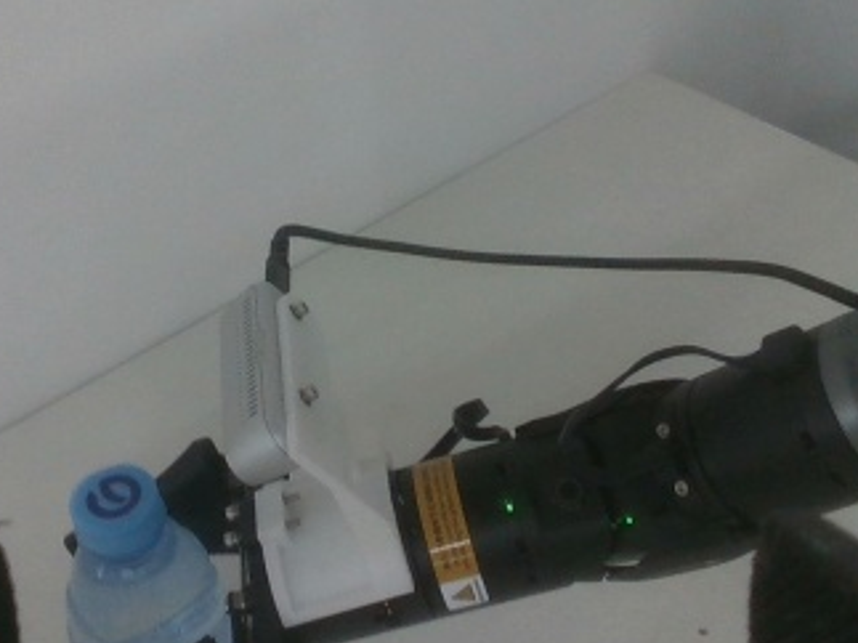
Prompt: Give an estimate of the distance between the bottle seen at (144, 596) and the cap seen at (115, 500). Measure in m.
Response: 0.034 m

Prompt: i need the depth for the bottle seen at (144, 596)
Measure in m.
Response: 0.416 m

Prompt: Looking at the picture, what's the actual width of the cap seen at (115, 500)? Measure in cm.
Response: 2.9 cm

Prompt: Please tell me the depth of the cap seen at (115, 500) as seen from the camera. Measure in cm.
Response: 42.1 cm

